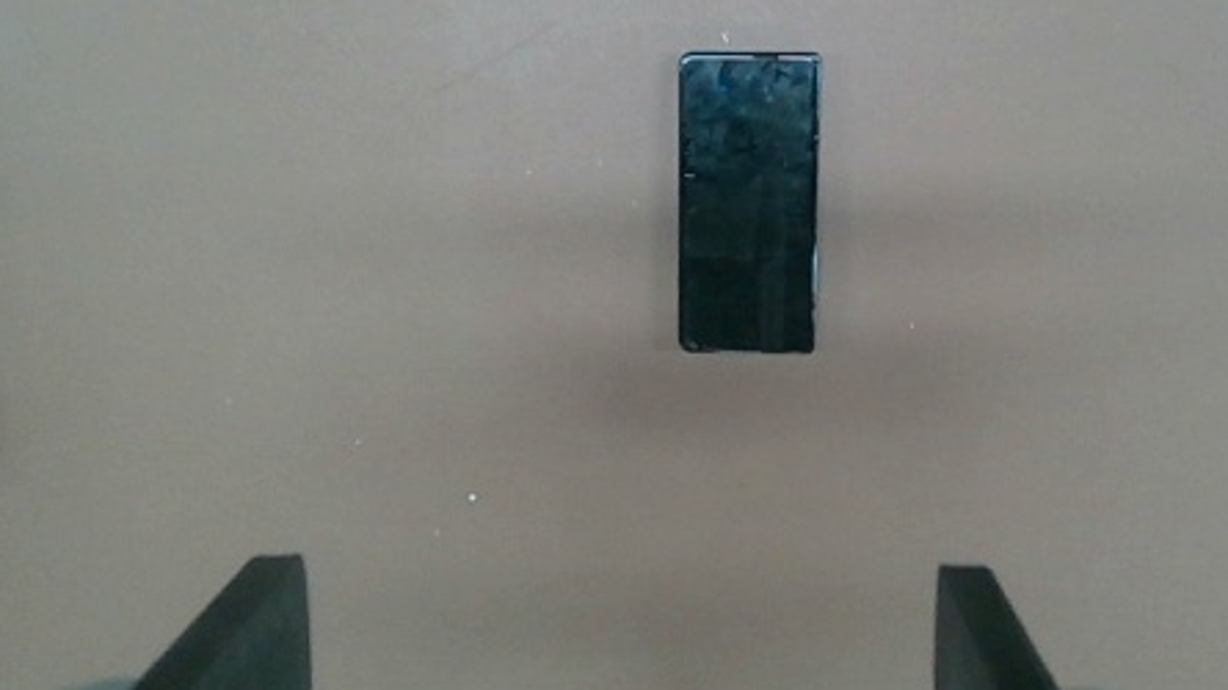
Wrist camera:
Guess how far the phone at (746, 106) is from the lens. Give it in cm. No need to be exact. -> 55 cm.
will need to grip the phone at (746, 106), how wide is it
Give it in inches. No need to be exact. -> 3 in.
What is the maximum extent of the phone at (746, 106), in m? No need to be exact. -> 0.16 m.
